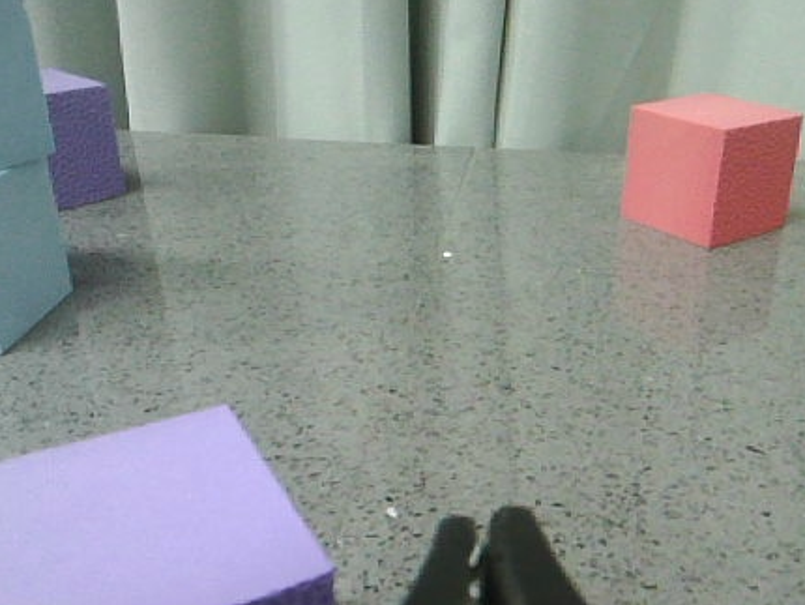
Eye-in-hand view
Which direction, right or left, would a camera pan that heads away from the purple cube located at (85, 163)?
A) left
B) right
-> B
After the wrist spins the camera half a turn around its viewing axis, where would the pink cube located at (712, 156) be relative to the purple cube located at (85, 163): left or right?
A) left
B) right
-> A
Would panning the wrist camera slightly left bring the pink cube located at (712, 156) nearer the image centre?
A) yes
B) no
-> B
